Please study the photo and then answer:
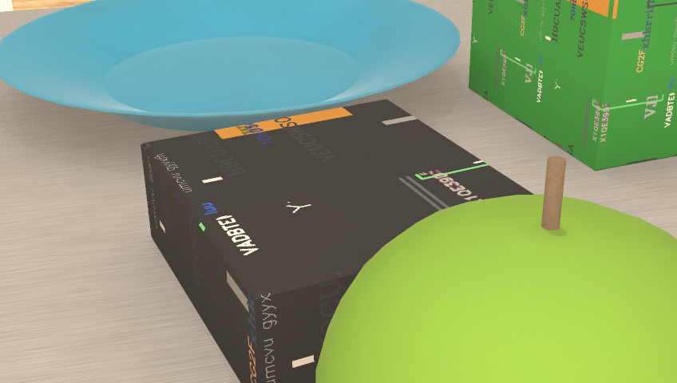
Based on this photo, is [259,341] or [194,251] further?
[194,251]

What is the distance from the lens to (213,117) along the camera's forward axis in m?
0.299

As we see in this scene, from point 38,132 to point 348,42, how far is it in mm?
141

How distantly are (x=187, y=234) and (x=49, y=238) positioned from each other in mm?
63

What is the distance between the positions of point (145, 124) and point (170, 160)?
105 mm

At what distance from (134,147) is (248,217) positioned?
0.413 ft

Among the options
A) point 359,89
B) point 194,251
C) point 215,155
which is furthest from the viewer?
point 359,89

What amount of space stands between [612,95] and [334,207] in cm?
11.9

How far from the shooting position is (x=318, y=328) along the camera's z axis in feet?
0.606

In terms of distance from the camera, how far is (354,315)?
0.130m

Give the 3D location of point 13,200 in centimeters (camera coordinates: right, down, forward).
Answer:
(-9.9, 0.3, 28.1)

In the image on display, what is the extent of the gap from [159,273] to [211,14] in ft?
0.721

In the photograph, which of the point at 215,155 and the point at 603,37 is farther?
the point at 603,37

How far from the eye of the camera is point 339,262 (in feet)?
0.611

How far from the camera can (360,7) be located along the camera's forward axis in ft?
1.390

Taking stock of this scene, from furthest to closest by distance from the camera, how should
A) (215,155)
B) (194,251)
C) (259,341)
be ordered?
1. (215,155)
2. (194,251)
3. (259,341)

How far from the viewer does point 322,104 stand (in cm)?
29.6

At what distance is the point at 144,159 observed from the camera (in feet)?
0.800

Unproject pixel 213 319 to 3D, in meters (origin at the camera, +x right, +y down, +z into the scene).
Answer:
(-0.028, 0.029, 0.209)

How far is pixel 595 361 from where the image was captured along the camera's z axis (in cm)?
11.1

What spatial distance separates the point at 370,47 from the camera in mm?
394

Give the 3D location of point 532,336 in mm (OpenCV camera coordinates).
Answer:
(24, 18, 114)
